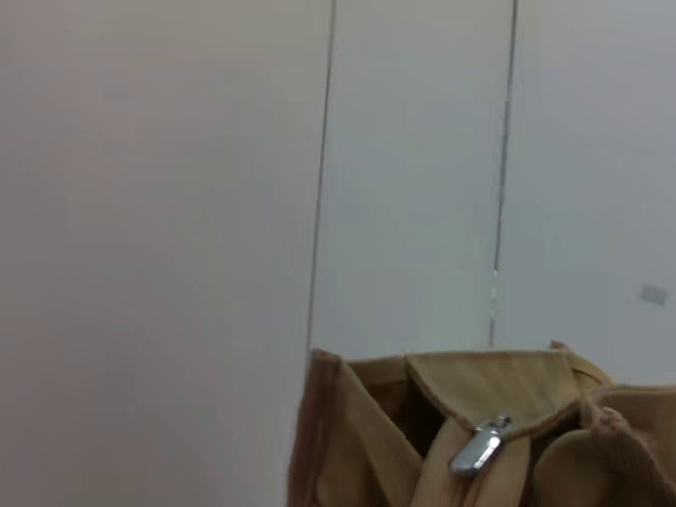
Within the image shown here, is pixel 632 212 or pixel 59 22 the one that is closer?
pixel 59 22

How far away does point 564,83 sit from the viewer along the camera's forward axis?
0.873m

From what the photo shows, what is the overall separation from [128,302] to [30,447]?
0.110 metres

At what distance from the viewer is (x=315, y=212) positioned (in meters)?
0.600

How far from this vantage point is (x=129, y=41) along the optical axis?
0.439m

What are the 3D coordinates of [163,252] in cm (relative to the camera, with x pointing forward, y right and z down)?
(47.2, -12.3, -0.2)

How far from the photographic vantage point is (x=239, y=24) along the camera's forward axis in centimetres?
51.1

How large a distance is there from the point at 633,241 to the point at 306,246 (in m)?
0.464

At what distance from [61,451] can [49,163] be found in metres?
0.189

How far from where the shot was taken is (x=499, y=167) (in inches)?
35.68

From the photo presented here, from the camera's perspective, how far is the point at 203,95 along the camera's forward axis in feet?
1.602

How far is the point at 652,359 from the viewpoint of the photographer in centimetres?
80.4

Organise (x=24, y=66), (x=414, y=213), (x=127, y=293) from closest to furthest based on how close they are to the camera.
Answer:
(x=24, y=66), (x=127, y=293), (x=414, y=213)

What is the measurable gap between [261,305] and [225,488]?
0.507ft

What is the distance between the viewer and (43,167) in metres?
0.402

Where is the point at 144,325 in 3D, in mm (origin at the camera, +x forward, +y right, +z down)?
(467, -135, 50)

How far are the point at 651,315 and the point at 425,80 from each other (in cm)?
40.5

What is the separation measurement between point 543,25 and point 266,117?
53.0 cm

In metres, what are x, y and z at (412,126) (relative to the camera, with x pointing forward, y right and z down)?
(0.720, 0.091, -0.146)

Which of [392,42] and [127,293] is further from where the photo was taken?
[392,42]

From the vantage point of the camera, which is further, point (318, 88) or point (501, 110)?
point (501, 110)

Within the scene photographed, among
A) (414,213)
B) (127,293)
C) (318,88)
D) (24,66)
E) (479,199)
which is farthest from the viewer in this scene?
(479,199)

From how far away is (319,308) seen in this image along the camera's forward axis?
0.614m
